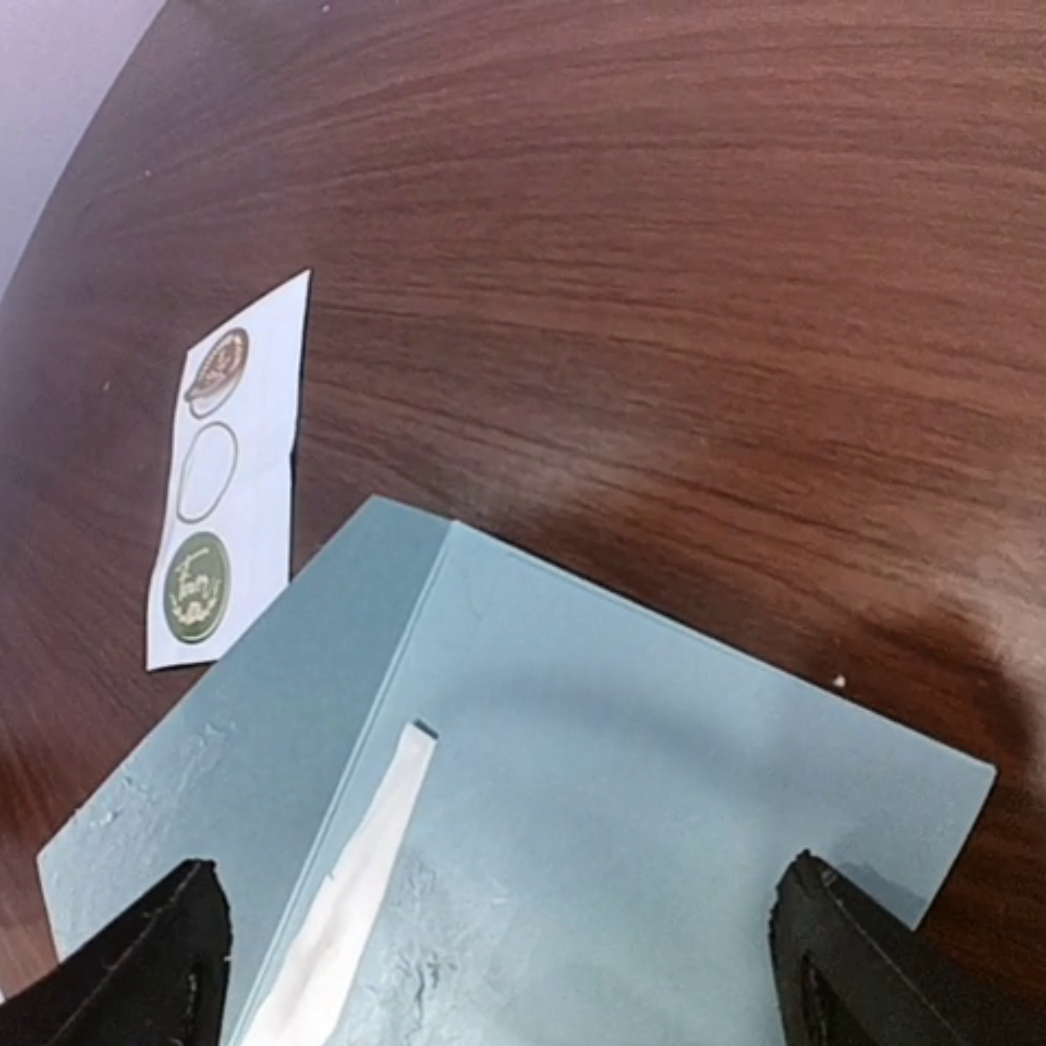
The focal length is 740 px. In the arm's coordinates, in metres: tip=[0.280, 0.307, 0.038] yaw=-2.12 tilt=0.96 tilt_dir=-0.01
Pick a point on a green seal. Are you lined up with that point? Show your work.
Green seal: pixel (197, 578)
Where the gripper would land, going straight down: (595, 889)
Gap right in the picture ≈ -0.123 m
Gap up in the picture ≈ 0.076 m
Picture right, in the arm's axes = (cos(yaw), sin(yaw)) = (cos(-2.12), sin(-2.12)) = (-0.522, -0.853)
Picture up, in the arm's axes = (-sin(yaw), cos(yaw)) = (0.853, -0.522)
Move = gap right × picture right + gap up × picture up = -0.123 × (-0.522, -0.853) + 0.076 × (0.853, -0.522) = (0.129, 0.065) m
Target = tip + move = (0.280, 0.307) + (0.129, 0.065) = (0.409, 0.372) m
Length of the move = √(0.129² + 0.065²) = 0.144 m
Lined up (within 0.02 m)? 0.144 ≥ 0.02, so no
